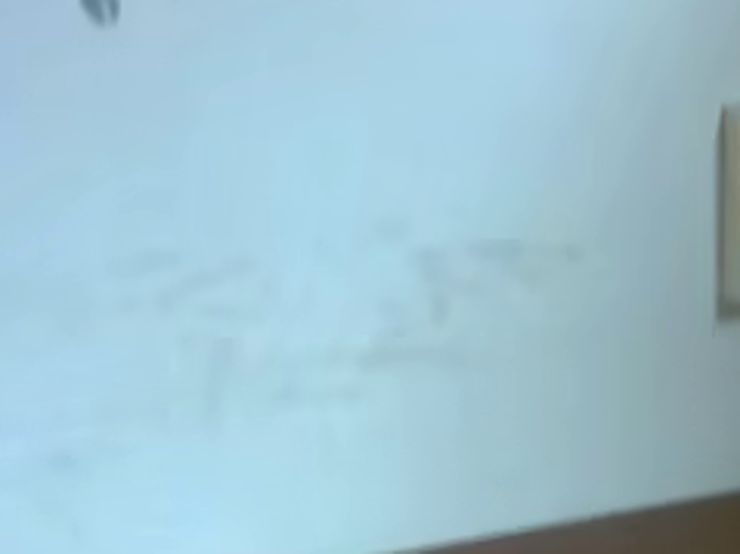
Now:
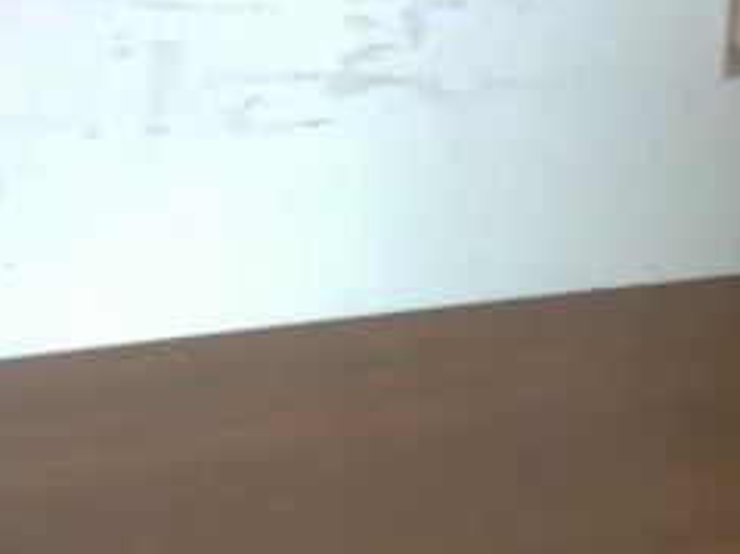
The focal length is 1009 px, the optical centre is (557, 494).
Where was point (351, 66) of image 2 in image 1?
[384, 346]
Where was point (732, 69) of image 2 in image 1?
[723, 317]
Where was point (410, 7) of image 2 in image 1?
[435, 293]
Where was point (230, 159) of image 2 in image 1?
[279, 430]
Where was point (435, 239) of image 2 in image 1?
[462, 483]
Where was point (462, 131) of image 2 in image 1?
[484, 390]
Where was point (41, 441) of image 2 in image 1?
out of view
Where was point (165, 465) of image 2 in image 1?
out of view
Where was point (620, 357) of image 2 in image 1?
out of view
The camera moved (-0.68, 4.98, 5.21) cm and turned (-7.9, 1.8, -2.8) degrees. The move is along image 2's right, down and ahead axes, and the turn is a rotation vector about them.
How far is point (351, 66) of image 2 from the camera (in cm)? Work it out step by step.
Same point in image 1: (384, 346)
Lens distortion: small
Without the rotation = (384, 346) rotated by (7.9, -1.8, 2.8) degrees = (356, 189)
Shift in y = 189 − 66 = 123 px
Pixels from centre = 189 − 494 = -305 px
Depth = (focal length × move down − pixels from centre × move ahead) ÷ shift = (1009 × 4.98 − (-305) × 5.21) ÷ 123 = (5024.82 − (-1589.05)) ÷ 123 = 6613.87 ÷ 123 = 53.8 cm
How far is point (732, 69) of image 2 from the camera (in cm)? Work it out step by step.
Same point in image 1: (723, 317)
Lens distortion: small
Without the rotation = (723, 317) rotated by (7.9, -1.8, 2.8) degrees = (708, 178)
Shift in y = 178 − 69 = 109 px
Pixels from centre = 178 − 494 = -316 px
Depth = (focal length × move down − pixels from centre × move ahead) ÷ shift = (1009 × 4.98 − (-316) × 5.21) ÷ 109 = (5024.82 − (-1646.36)) ÷ 109 = 6671.18 ÷ 109 = 61.2 cm
